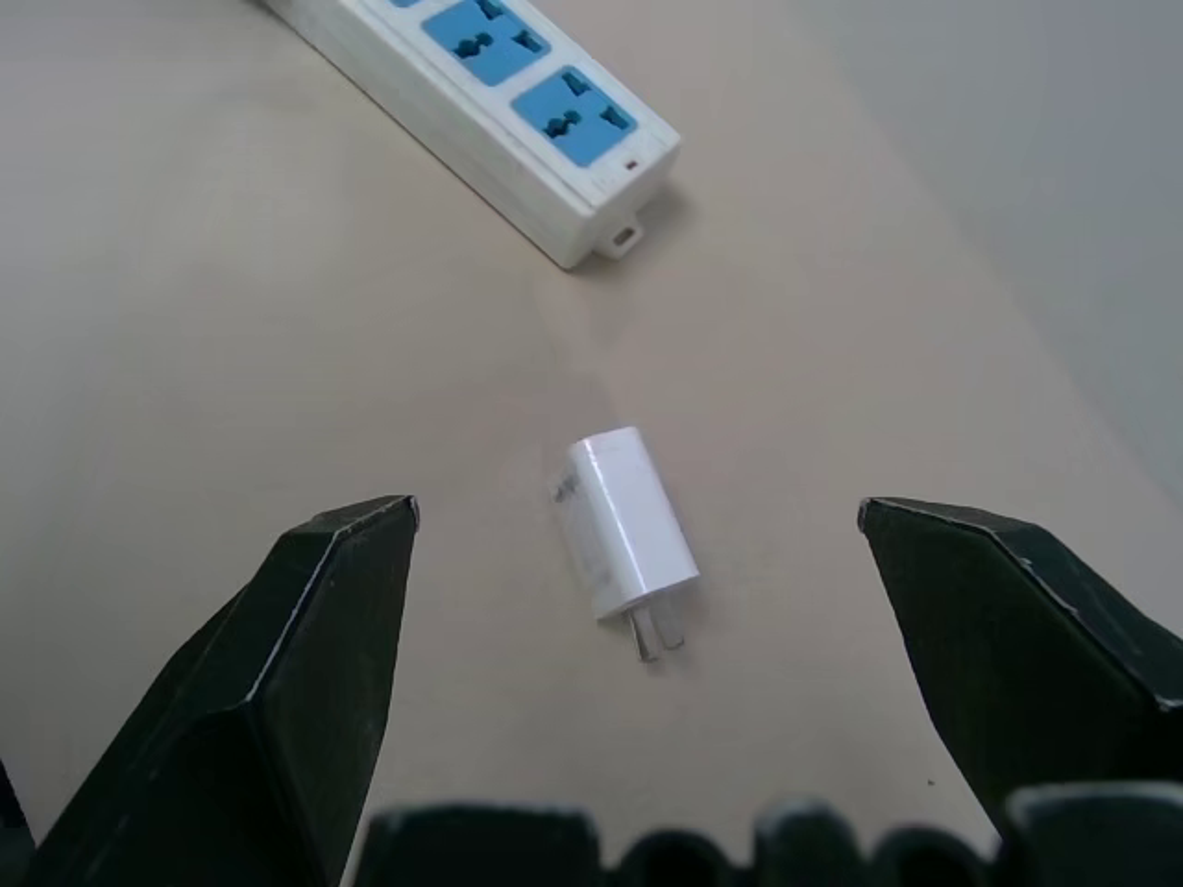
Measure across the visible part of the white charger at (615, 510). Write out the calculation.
Actual span ≈ 6.9 cm
Edge pixels: (588, 436), (667, 650)
Span in the image = √((667 − 588)² + (650 − 436)²) = 228 px
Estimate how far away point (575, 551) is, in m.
0.22
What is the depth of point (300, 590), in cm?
6.7
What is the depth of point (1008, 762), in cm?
7.0
